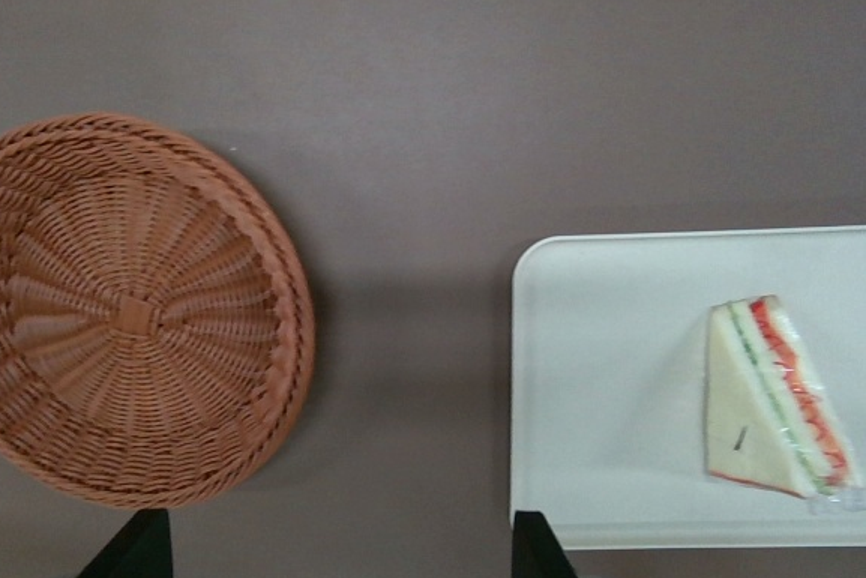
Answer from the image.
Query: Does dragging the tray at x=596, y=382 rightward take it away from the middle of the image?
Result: yes
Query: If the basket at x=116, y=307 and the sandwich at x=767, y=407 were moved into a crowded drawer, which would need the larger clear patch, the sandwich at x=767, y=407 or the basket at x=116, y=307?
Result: the basket
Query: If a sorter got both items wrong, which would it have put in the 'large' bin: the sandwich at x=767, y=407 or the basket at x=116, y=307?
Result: the sandwich
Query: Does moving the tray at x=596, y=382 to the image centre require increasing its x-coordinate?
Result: no
